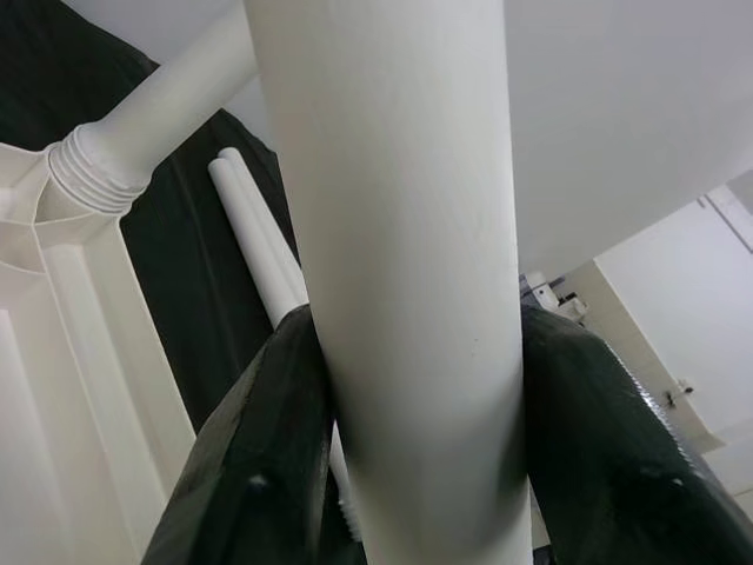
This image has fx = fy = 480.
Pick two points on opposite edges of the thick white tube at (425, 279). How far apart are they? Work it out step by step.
Real size: about 3.1 cm
Edges: (307, 286), (517, 275)
Size in the image = sqrt((517 - 307)^2 + (286 - 275)^2) = 210 px
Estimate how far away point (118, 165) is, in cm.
25.6
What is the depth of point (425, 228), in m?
0.062
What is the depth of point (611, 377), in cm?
6.3
